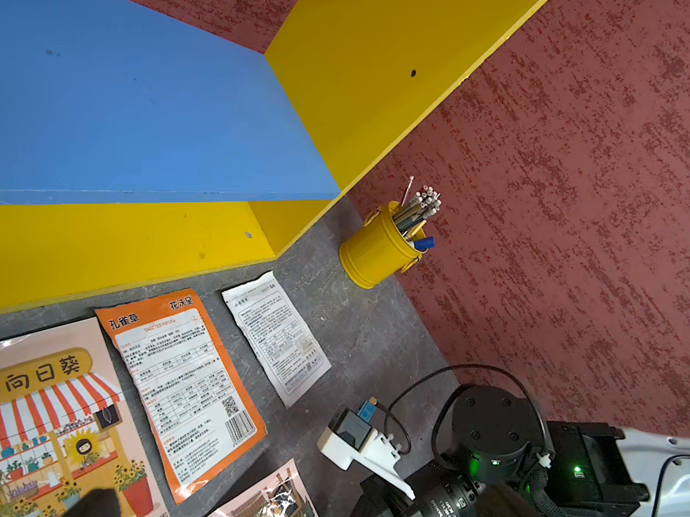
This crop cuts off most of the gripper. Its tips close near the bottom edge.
Straight-line range from the fingertips to the sheet at pixel (291, 356): 37 cm.
